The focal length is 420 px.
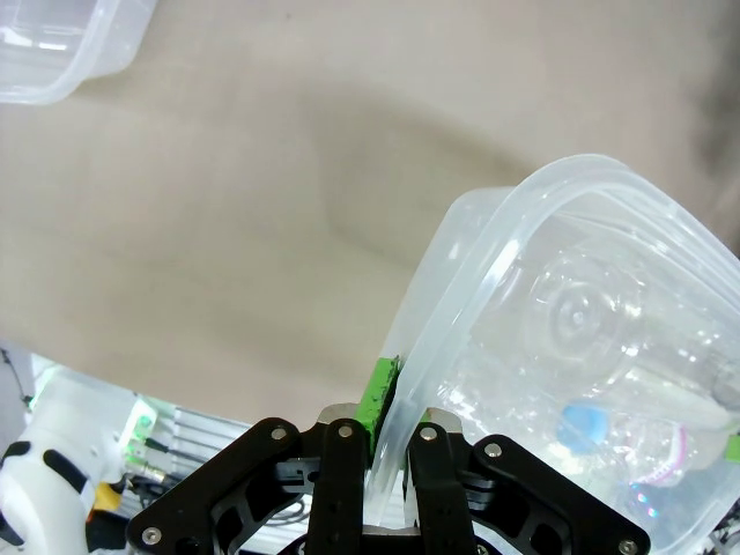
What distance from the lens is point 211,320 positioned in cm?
32.0

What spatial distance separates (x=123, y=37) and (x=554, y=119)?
327mm

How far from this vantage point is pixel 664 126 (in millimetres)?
291

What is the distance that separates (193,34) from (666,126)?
393mm

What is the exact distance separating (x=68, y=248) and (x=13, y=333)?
0.437 ft

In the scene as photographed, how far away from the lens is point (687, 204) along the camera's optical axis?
1.063 feet

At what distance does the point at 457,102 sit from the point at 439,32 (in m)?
0.052

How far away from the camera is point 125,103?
0.246m

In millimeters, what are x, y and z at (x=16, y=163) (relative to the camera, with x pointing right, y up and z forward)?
(-291, 99, 246)

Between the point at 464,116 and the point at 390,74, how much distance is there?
60 mm

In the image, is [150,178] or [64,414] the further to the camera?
[64,414]

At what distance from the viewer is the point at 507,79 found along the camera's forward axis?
0.269m

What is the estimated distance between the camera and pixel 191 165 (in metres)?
0.271

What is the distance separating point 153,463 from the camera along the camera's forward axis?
19.60 inches

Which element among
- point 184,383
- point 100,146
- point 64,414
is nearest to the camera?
point 100,146

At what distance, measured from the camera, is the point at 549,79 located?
270 mm

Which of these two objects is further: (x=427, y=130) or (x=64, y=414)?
(x=64, y=414)

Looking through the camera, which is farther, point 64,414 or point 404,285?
point 64,414

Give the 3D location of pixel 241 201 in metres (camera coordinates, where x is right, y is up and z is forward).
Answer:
(-0.092, 0.058, 0.286)

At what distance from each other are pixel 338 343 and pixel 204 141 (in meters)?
0.189

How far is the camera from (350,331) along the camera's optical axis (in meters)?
0.337

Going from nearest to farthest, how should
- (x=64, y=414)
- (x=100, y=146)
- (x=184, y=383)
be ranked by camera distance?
(x=100, y=146), (x=184, y=383), (x=64, y=414)

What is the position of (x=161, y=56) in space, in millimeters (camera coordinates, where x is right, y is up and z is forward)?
(-145, 158, 237)
